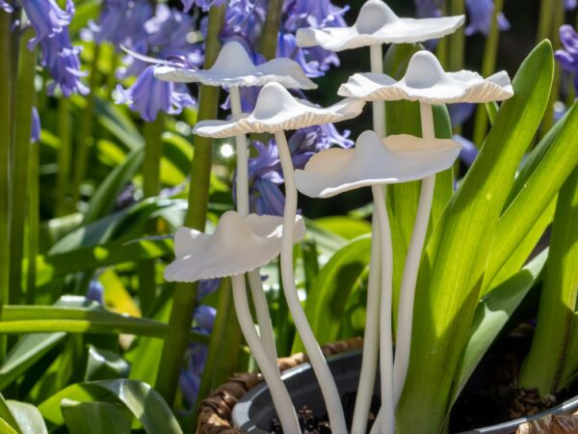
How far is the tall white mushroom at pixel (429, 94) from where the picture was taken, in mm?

373 millimeters.

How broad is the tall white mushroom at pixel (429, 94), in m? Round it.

0.04 meters.

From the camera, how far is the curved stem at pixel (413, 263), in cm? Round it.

40 centimeters.

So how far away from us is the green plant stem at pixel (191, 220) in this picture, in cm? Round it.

47 centimeters.

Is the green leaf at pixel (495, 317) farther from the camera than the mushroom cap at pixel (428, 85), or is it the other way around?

The green leaf.

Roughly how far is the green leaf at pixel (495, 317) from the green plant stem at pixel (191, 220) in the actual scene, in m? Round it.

0.10 meters.

